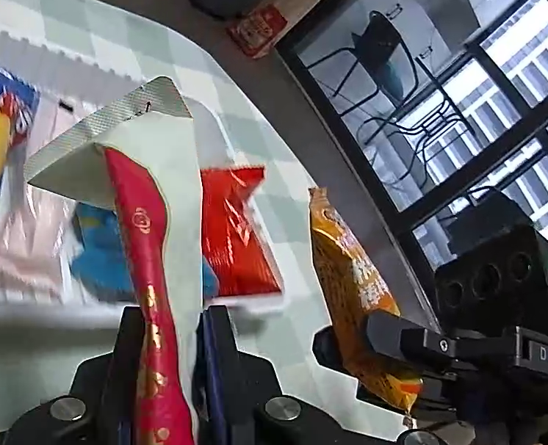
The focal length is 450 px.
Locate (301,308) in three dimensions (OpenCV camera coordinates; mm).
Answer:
(28, 81, 426)

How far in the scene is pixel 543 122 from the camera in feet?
7.719

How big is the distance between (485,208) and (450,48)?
1356 millimetres

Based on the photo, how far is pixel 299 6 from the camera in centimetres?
270.6

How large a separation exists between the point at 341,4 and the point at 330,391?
309.8 centimetres

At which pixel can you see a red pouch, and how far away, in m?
(235, 235), 0.304 m

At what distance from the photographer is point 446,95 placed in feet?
11.015

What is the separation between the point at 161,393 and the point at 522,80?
4140 mm

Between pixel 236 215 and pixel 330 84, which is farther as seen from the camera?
pixel 330 84

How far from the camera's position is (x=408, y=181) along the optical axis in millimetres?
3190

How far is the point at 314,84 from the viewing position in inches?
121.49

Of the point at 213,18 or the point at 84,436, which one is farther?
the point at 213,18

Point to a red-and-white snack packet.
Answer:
(158,322)

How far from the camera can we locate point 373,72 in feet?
10.213

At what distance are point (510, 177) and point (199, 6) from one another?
2.710m

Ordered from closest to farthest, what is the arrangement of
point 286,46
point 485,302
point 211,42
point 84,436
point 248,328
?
point 84,436, point 485,302, point 248,328, point 211,42, point 286,46

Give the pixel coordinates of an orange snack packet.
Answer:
(357, 286)

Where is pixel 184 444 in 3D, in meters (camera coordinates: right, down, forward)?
(-0.017, 0.047, 0.087)

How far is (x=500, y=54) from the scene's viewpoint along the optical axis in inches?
135.78

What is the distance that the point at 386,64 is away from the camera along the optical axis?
308.5 cm
